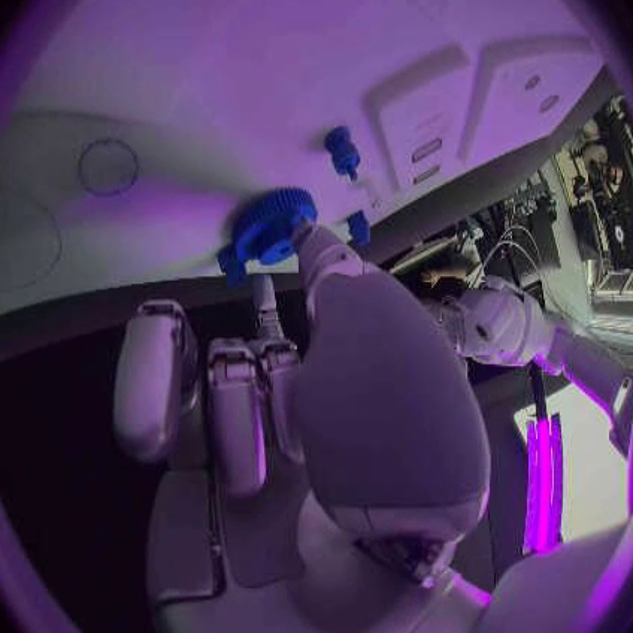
[request] what is distance between point column 294, row 208 and the gear at column 270, row 229
In inches, please. Return JSON.
[reply] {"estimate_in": 0.8}
[request] How far does the gear at column 270, row 229 lie from the point of view of this shot, in inches? Return JSON.
[reply] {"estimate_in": 4.7}
[request] If I'm looking through this camera, how far away is point column 154, row 238, in inches? Return JSON.
[reply] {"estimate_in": 3.4}
[request] checking depth order, point column 163, row 248 or point column 194, row 279 nearer the camera? Return JSON.
[reply] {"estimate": "point column 163, row 248"}
[request] For the log: distance between point column 342, row 136 and point column 327, row 190, in inches? Return JSON.
[reply] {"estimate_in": 1.9}
